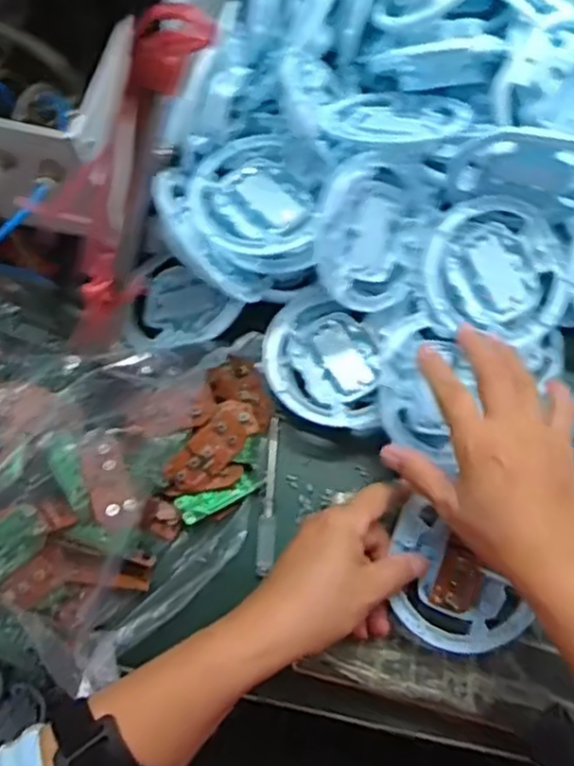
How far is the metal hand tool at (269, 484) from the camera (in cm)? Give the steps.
Edge pixels: (272, 417), (264, 576)
Physical size across the view ≈ 11.4 cm
Size in pixels = sqrt((272 - 264)^2 + (576 - 417)^2) = 159 px
Focal length ≈ 730 px
Depth = focal length * physical size / size in pixels = 730 * 11.4 / 159 = 52.3 cm
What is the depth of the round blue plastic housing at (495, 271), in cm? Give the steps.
Edge pixels: (509, 199), (510, 344)
Physical size across the view ≈ 10.4 cm
Size in pixels = sqrt((510 - 509)^2 + (344 - 199)^2) = 145 px
Depth = focal length * physical size / size in pixels = 730 * 10.4 / 145 = 52.4 cm
